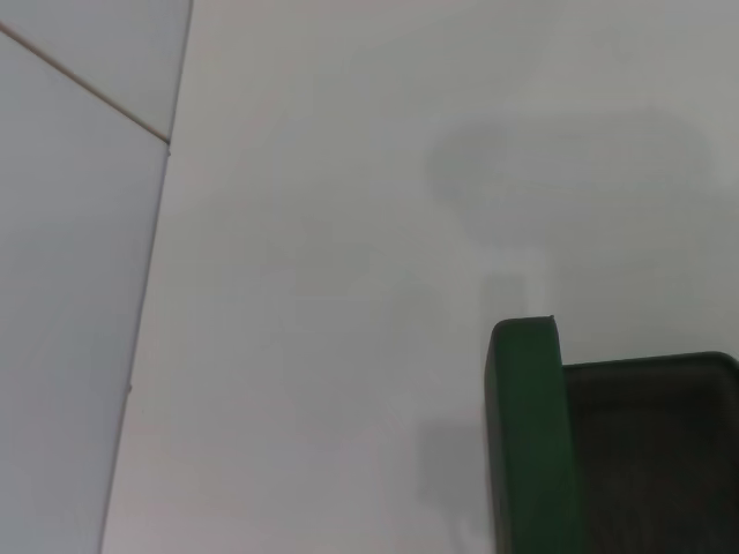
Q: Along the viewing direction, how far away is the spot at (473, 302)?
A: Around 29 centimetres.
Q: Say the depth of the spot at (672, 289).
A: Around 26 centimetres.
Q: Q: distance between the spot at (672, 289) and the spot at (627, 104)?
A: Around 8 centimetres.
